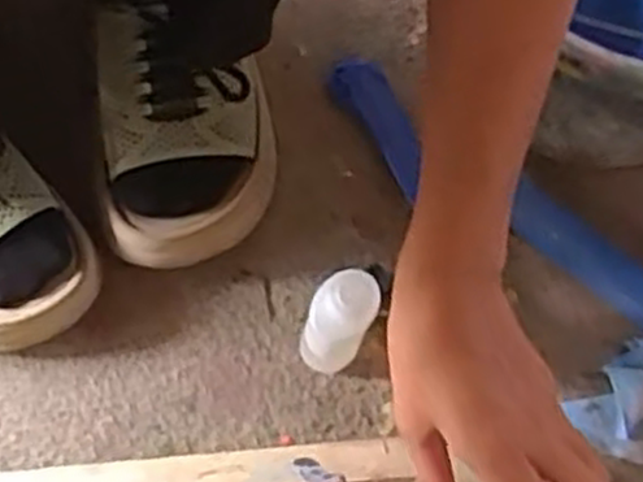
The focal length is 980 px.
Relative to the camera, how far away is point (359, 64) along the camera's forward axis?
2.000ft

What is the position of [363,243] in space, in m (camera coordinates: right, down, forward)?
(0.024, 0.002, 0.573)

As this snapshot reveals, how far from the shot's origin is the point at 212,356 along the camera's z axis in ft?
1.79

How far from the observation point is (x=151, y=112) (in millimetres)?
525

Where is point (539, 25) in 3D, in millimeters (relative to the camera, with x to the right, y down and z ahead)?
(80, -80, 369)

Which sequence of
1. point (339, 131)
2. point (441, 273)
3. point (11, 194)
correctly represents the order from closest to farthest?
1. point (441, 273)
2. point (11, 194)
3. point (339, 131)

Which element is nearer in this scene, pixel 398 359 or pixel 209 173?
pixel 398 359

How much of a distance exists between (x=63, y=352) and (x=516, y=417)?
0.841 feet

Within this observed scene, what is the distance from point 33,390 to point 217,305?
11.3 centimetres

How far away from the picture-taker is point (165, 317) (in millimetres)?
550

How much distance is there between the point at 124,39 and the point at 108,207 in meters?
0.09

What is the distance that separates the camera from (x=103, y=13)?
529 millimetres

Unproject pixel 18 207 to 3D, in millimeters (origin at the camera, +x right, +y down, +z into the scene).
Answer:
(-161, -18, 508)

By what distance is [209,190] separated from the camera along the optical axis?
0.54 meters

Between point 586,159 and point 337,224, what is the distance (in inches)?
5.95

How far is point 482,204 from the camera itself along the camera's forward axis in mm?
401

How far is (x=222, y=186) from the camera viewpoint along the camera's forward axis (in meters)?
0.54

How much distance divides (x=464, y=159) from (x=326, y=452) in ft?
0.61

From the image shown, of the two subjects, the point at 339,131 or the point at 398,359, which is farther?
the point at 339,131

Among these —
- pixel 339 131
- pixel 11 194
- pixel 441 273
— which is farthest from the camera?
pixel 339 131

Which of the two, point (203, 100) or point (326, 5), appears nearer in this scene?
point (203, 100)

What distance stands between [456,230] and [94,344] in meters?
0.24

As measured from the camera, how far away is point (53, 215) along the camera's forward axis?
52.0 cm
